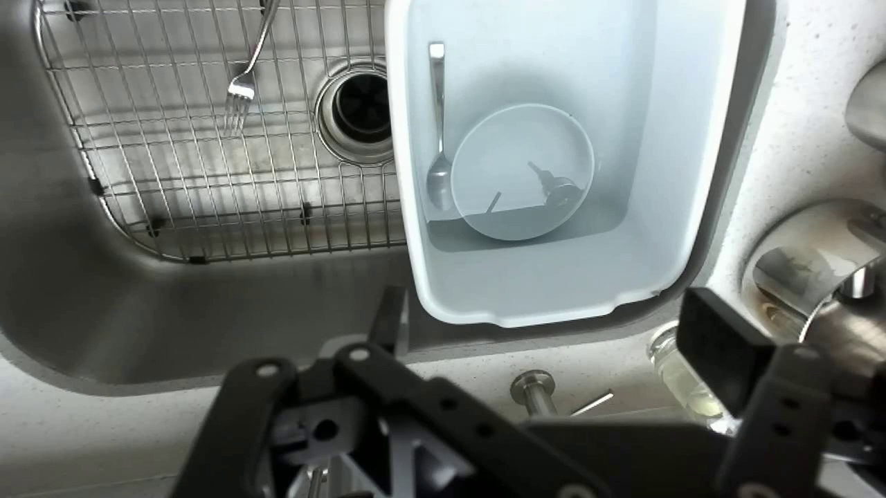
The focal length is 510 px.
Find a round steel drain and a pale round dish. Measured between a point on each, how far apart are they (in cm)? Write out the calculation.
Round steel drain: at (361, 106), depth ≈ 63.1 cm
Pale round dish: at (522, 173), depth ≈ 59.2 cm
Difference across the image ≈ 21.4 cm
Depth difference = 63.1 - 59.2 = 3.9 cm
Total distance = √(difference across the image² + depth difference²) = √(21.4² + 3.9²) = 21.8 cm
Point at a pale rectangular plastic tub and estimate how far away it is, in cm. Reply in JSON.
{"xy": [540, 277], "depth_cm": 55.1}
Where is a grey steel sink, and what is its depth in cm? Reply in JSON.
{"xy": [221, 312], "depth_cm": 61.1}
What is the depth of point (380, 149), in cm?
66.1
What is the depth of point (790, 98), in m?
0.52
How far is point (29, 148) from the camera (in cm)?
52.0
